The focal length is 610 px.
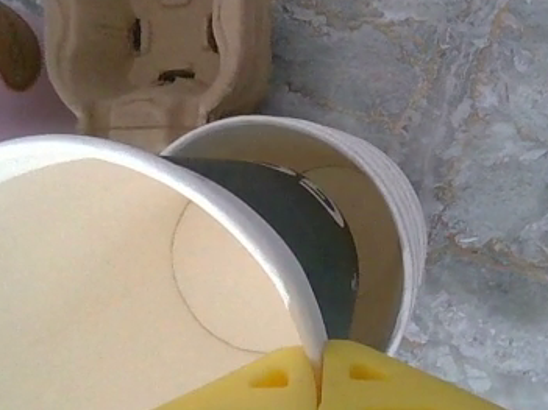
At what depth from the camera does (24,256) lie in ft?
0.445

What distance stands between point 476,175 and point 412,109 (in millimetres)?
52

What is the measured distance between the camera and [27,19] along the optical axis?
35.2 centimetres

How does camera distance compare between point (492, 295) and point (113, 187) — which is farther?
point (492, 295)

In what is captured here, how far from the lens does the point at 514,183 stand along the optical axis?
327mm

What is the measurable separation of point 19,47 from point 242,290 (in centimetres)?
22.9

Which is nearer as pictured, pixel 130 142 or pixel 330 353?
pixel 330 353

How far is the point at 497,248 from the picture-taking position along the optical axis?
13.06 inches

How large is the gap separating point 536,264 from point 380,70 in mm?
139

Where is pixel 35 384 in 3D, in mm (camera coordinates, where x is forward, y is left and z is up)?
(143, 53, -40)

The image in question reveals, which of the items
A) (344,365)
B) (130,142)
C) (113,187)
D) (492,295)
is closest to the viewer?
(344,365)

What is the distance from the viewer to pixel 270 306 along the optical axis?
170 mm

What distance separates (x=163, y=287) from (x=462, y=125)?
22.0 centimetres

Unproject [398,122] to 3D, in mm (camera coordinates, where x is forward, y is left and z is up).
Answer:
(347, -72, 48)

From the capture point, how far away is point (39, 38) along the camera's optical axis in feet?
1.148

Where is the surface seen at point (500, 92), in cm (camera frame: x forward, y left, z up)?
(32.8, -12.6, 6.2)

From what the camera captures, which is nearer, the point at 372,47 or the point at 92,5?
the point at 92,5

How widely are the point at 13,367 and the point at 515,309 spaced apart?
268 millimetres

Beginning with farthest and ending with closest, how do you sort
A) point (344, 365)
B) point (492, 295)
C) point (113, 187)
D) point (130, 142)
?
point (492, 295) → point (130, 142) → point (113, 187) → point (344, 365)

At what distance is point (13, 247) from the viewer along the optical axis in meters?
0.132

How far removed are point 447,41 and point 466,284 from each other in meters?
0.138

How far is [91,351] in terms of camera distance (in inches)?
6.17

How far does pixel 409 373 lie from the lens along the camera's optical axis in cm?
8.2
